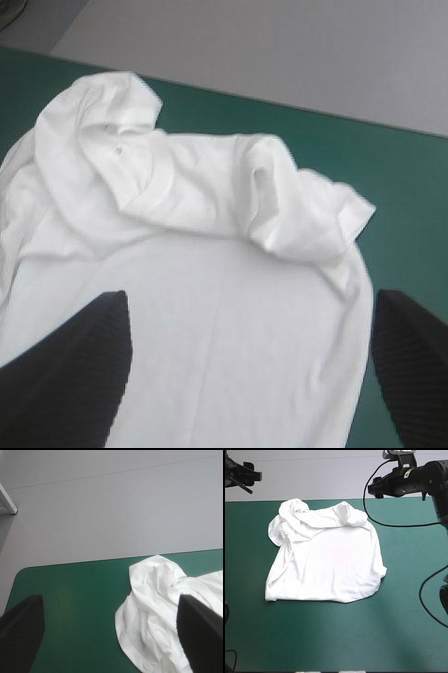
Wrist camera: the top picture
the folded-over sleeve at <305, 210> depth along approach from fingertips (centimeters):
31.0
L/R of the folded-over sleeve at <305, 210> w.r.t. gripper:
right
